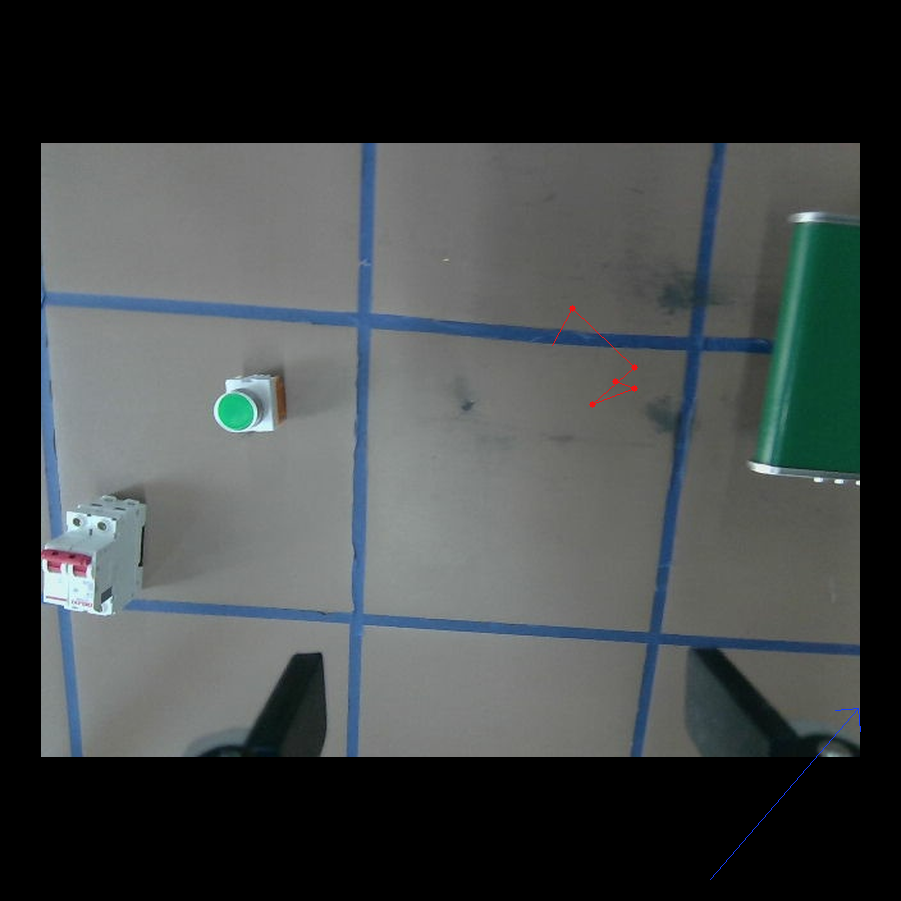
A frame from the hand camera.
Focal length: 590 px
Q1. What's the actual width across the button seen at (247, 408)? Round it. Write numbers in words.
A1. Three centimetres.

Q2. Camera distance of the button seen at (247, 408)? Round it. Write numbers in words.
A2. Thirty-nine centimetres.

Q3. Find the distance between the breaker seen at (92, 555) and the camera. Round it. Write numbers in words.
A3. Forty centimetres.

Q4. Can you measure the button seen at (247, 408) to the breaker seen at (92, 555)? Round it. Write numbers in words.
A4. Fifteen centimetres.

